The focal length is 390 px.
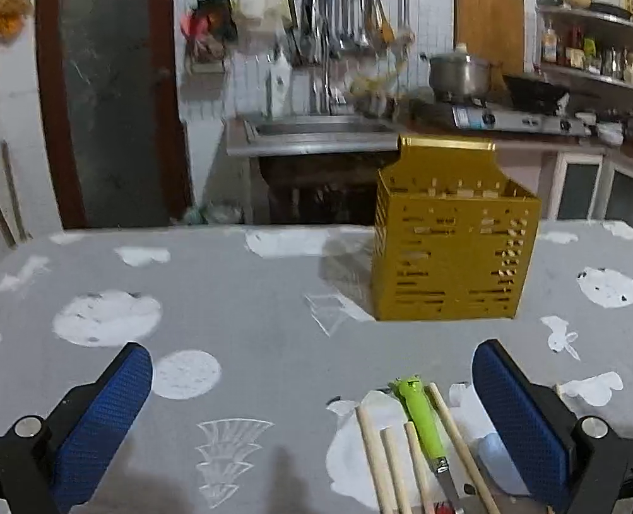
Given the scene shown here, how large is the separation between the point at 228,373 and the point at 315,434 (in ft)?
0.306

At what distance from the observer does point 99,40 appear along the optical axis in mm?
1220

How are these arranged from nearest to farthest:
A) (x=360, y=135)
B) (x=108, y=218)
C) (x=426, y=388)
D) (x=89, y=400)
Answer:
(x=89, y=400), (x=426, y=388), (x=360, y=135), (x=108, y=218)

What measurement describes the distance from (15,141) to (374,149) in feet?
5.001

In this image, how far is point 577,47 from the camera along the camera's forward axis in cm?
144.1

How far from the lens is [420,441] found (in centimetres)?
25.1

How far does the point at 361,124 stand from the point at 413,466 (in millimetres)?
1235

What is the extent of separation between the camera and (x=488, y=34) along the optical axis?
150.0cm

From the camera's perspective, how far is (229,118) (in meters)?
1.489

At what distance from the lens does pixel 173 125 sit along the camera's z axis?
1.455 metres

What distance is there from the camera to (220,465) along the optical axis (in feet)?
0.754

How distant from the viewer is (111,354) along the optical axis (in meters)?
0.315

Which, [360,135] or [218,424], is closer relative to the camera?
[218,424]

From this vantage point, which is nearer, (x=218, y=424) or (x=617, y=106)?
(x=218, y=424)

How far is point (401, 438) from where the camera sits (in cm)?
25.4

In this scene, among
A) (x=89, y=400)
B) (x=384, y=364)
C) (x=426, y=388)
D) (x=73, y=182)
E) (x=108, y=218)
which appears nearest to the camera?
(x=89, y=400)

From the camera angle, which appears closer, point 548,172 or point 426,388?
point 426,388

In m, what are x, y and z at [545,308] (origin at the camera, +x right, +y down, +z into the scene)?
(0.253, 0.060, 0.377)

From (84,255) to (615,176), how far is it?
1.804 metres

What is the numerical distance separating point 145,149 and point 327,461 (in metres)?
1.557

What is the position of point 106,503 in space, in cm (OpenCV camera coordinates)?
(-13.4, 16.3, 18.9)

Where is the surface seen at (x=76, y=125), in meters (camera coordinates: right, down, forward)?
(-1.017, -0.545, 1.361)

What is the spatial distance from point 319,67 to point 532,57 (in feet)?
3.842
